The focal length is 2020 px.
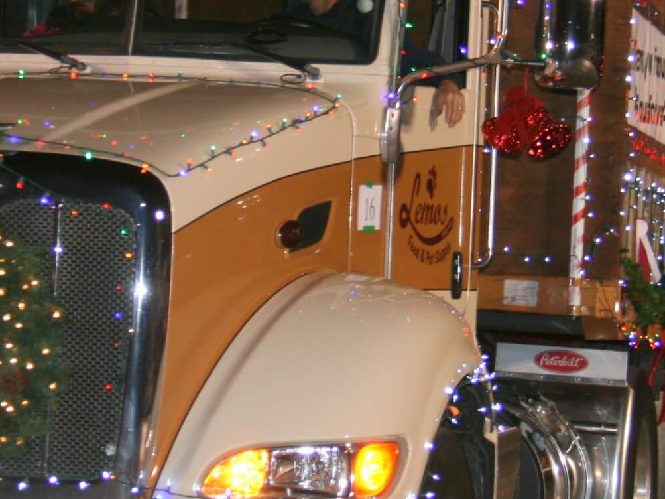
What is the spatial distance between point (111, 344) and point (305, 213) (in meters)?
1.09

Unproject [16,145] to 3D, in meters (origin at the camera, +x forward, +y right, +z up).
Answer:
(5.78, -0.91, 0.30)

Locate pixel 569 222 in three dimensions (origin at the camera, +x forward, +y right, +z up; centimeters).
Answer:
(888, 104, 12)

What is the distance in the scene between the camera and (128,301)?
18.5ft

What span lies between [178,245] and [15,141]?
570 mm

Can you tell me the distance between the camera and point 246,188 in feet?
20.2

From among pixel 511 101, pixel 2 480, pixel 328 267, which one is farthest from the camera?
pixel 511 101

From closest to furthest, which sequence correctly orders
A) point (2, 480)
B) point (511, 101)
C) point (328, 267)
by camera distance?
1. point (2, 480)
2. point (328, 267)
3. point (511, 101)

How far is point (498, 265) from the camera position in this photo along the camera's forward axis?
8.80 m

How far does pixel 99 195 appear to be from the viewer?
567 centimetres

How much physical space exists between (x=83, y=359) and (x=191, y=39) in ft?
5.89

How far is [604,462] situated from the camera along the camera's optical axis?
8664 mm

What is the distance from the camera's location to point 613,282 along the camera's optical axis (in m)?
9.07

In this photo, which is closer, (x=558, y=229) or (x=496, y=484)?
(x=496, y=484)

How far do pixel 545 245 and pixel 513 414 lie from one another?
109 centimetres

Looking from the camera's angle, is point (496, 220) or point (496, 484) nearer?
point (496, 484)

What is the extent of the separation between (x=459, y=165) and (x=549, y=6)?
0.86 meters

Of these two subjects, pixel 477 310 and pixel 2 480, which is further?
pixel 477 310

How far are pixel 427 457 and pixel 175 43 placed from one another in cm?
197

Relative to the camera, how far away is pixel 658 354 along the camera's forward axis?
32.1ft

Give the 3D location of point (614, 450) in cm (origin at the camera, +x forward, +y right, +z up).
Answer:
(866, 120, -85)

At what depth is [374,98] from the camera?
700 cm

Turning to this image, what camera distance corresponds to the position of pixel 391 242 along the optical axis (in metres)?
7.06
